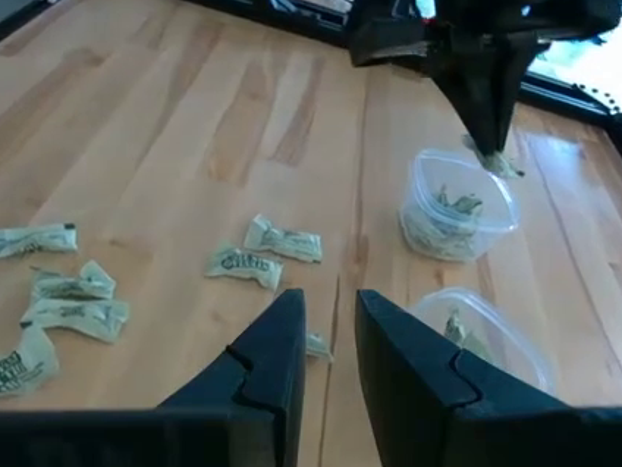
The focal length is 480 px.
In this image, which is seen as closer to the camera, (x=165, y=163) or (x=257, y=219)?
(x=257, y=219)

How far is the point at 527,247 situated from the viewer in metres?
0.448

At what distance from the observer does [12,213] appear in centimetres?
32.2

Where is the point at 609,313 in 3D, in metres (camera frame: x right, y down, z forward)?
(0.254, 0.068, 0.414)

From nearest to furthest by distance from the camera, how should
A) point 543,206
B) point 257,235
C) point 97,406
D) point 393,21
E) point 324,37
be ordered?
1. point 97,406
2. point 393,21
3. point 257,235
4. point 543,206
5. point 324,37

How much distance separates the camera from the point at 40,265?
299 mm

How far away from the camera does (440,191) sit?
0.405m

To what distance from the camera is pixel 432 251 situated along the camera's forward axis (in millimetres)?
397

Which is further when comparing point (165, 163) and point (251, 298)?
point (165, 163)

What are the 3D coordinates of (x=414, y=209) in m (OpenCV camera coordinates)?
(0.084, -0.020, 0.394)

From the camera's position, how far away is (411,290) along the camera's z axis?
372mm

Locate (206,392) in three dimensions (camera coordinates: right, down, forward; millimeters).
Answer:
(-14, 21, 62)

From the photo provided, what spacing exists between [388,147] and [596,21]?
0.703 feet

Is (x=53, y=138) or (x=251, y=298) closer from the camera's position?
(x=251, y=298)

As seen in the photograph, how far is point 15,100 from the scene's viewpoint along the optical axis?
1.312 feet

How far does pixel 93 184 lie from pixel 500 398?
1.175 ft

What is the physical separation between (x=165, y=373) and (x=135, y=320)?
0.041 metres

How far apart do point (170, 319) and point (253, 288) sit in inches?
2.39

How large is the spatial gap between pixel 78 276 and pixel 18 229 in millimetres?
58

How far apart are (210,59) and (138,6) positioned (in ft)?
0.450

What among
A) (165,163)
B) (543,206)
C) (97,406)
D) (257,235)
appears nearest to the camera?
(97,406)

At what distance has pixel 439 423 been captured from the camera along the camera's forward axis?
0.066 m

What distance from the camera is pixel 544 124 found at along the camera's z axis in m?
0.644
